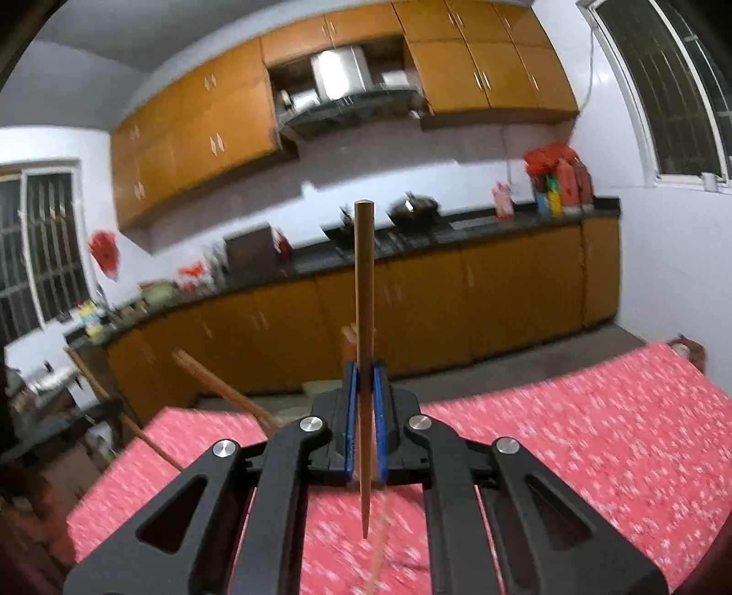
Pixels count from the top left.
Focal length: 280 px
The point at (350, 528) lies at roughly 0.257 m from the camera.
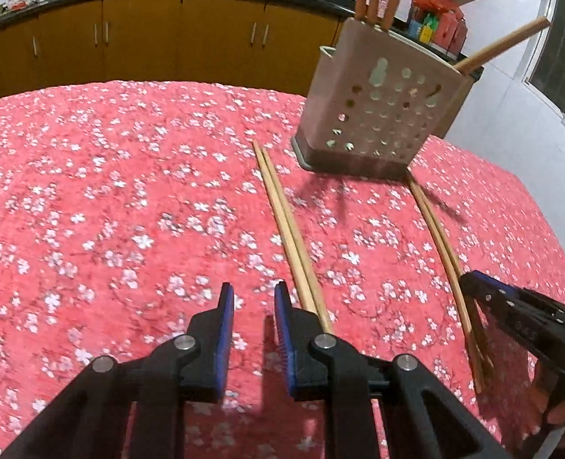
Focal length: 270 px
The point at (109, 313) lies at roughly 0.123 m from the camera.
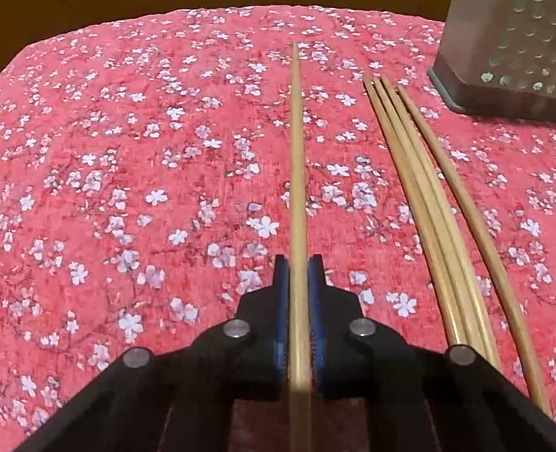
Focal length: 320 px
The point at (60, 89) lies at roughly 0.212 m from the camera.
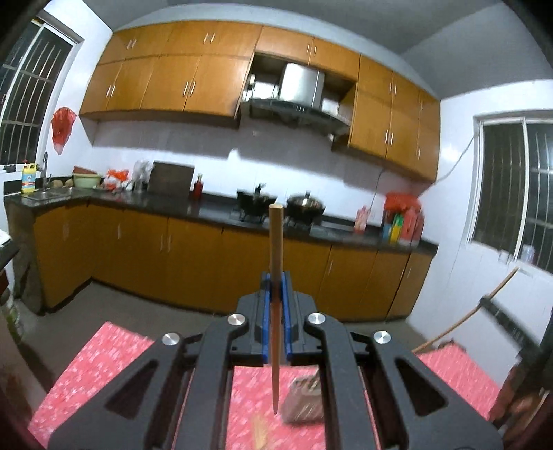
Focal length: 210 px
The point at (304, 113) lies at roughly 1.392 m from the camera.
